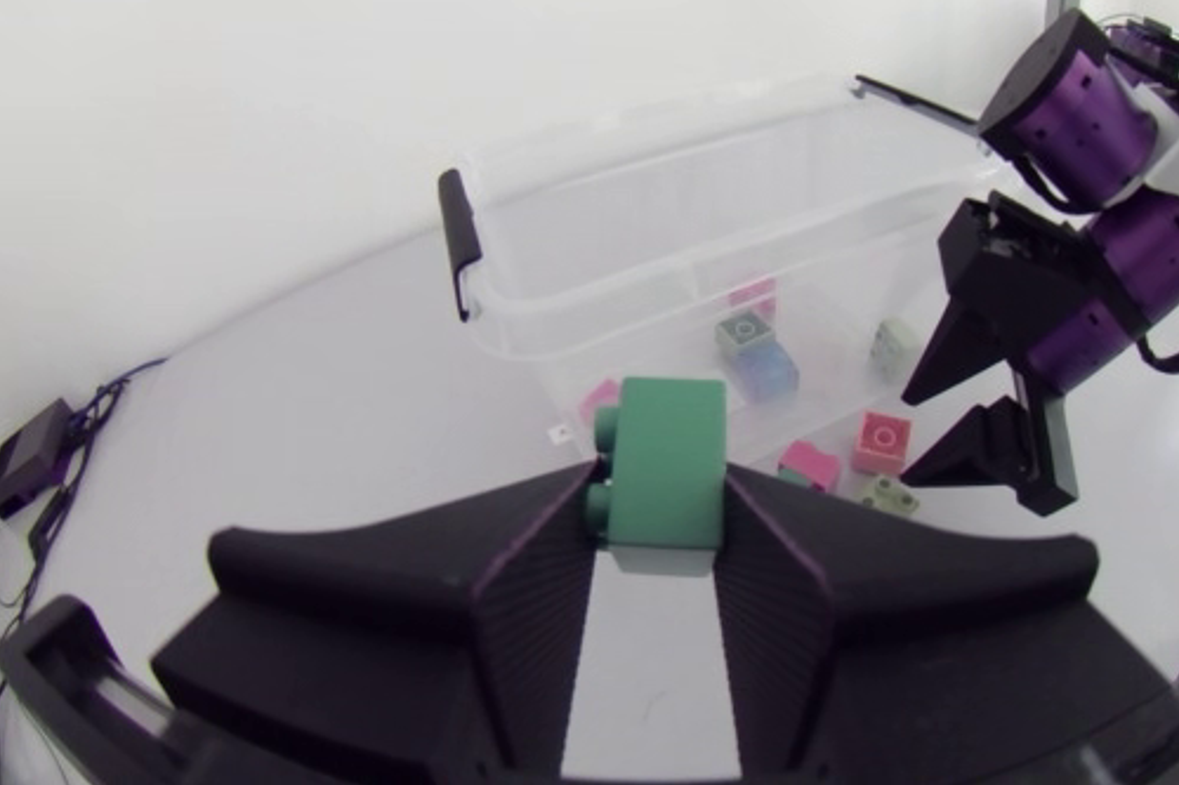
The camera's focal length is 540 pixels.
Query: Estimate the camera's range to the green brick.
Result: 9.3 centimetres
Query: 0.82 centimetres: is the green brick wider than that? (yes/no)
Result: Yes
